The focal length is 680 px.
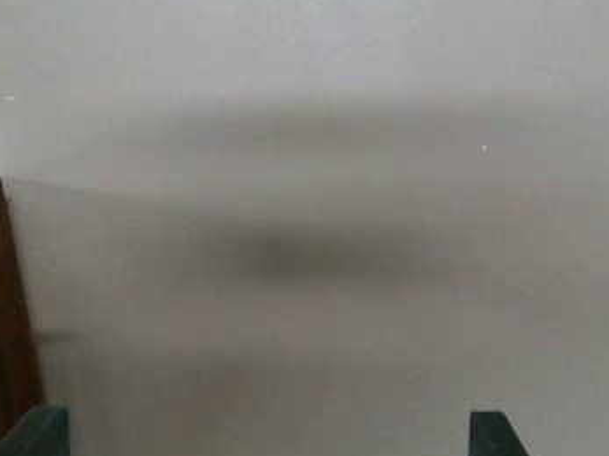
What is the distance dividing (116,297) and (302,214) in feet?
0.51

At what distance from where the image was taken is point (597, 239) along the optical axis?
48.1cm

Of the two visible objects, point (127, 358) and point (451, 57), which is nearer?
point (451, 57)

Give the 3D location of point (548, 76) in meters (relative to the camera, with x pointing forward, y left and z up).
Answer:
(0.446, -0.164, 0.102)

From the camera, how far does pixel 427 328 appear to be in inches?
20.05

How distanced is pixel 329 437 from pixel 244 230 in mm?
179

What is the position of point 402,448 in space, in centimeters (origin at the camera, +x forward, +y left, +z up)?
(54.2, -7.7, -17.0)

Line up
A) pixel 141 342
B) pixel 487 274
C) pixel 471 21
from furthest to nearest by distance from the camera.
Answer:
pixel 141 342 → pixel 487 274 → pixel 471 21

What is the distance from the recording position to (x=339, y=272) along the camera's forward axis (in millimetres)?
499

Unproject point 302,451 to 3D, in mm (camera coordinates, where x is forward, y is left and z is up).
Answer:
(549, 1, -174)

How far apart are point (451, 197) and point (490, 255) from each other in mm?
52

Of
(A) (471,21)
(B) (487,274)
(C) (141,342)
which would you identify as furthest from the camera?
(C) (141,342)

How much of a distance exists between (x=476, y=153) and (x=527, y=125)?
3.9cm

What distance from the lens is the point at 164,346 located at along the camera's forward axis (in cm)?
52.6

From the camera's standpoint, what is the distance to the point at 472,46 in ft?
1.45

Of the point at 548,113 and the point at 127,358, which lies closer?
the point at 548,113

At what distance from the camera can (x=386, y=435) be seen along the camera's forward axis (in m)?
0.54

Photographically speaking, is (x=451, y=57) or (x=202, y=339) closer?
(x=451, y=57)

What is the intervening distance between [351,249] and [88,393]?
0.776ft

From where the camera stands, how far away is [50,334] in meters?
0.53

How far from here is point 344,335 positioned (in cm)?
51.5

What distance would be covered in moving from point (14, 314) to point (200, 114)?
19.7cm

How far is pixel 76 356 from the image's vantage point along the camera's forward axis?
533mm
